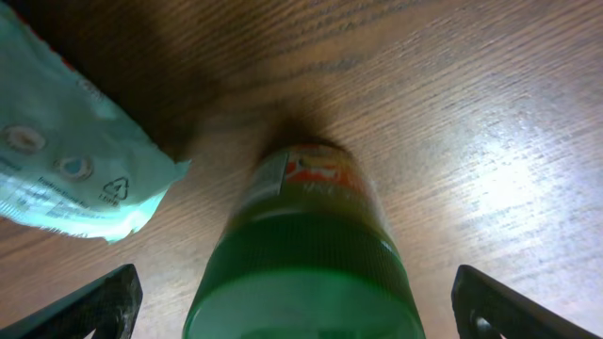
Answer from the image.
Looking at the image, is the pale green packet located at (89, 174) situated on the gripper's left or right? left
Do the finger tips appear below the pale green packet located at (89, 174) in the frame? yes
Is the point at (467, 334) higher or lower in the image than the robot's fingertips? lower
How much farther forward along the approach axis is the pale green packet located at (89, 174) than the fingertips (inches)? 1.3
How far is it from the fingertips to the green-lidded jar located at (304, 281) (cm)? 2.7
